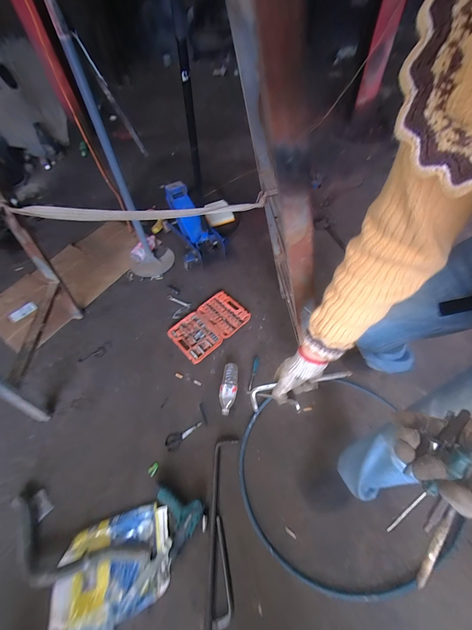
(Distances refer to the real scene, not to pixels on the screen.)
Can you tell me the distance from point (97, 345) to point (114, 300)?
0.27m

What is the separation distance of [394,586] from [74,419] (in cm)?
125.0

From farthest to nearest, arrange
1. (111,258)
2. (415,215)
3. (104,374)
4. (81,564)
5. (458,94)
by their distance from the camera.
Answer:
(111,258), (104,374), (81,564), (415,215), (458,94)

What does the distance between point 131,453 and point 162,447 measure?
12.2 centimetres

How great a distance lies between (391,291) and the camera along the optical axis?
0.38 meters

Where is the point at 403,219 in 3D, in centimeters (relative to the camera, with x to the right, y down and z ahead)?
(19.4, -11.0, 29.8)

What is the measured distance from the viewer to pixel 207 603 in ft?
2.55

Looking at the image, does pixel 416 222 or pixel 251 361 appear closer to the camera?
pixel 416 222

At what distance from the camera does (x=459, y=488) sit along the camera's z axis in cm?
29.1

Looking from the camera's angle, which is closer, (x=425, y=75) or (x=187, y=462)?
(x=425, y=75)

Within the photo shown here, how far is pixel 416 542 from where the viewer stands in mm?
821

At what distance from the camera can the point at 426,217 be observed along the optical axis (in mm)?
280

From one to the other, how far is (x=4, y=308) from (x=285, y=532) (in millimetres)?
1606

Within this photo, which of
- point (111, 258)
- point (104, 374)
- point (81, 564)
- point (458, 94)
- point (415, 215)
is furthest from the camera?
point (111, 258)

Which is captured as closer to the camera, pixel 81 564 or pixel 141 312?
pixel 81 564

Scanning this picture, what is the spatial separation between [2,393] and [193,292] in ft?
2.90

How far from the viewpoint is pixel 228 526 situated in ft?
2.94

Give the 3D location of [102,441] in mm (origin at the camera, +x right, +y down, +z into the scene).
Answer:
(-546, 519, 1057)

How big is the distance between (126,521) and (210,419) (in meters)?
0.43

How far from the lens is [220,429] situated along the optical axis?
3.432 feet

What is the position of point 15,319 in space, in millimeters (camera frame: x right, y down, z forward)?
(-1108, 25, 1297)

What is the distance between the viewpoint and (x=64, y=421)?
107.7 centimetres

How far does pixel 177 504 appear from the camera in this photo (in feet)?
2.97
